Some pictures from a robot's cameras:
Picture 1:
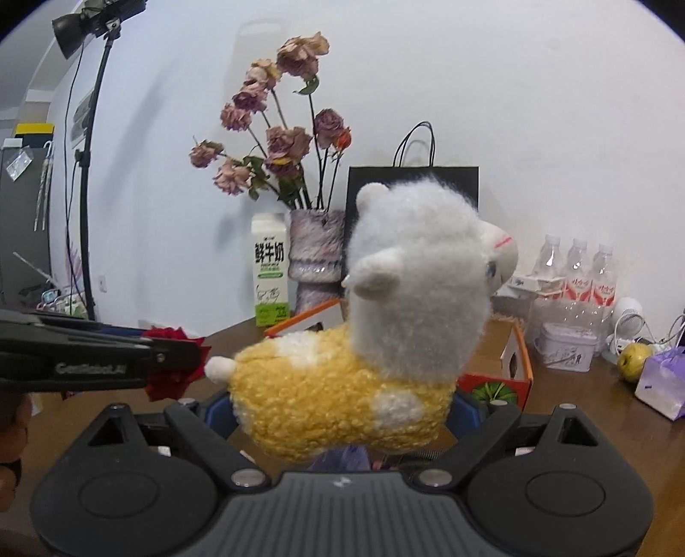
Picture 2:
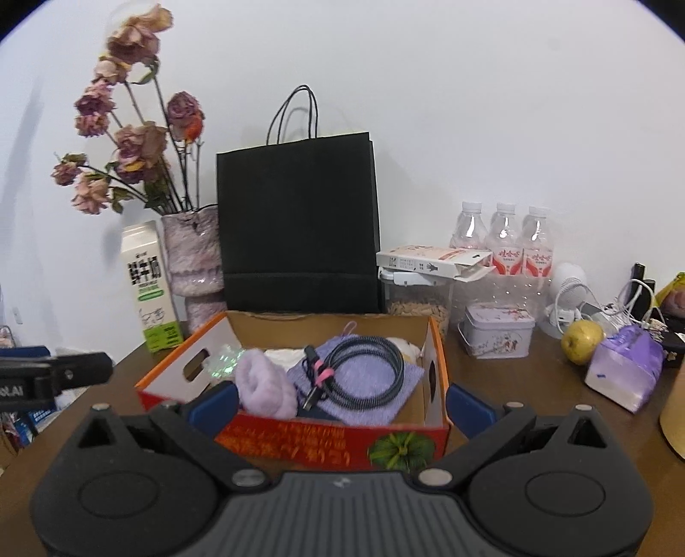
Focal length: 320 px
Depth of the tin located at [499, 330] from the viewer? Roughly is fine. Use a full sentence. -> Looking through the camera, the tin located at [499, 330] is about 43 cm away.
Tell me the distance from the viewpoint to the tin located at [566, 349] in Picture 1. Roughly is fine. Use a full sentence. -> The depth of the tin located at [566, 349] in Picture 1 is 44 cm.
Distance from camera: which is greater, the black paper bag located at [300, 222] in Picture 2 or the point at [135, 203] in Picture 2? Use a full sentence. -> In terms of distance to the camera, between the black paper bag located at [300, 222] in Picture 2 and the point at [135, 203] in Picture 2 the larger belongs to the point at [135, 203] in Picture 2.
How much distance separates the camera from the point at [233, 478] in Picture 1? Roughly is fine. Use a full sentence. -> Along the camera's viewing axis, the point at [233, 478] in Picture 1 is 5 cm out.
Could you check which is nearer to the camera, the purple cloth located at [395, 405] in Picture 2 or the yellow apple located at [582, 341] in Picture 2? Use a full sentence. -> Comparing the purple cloth located at [395, 405] in Picture 2 with the yellow apple located at [582, 341] in Picture 2, the nearer to the camera is the purple cloth.
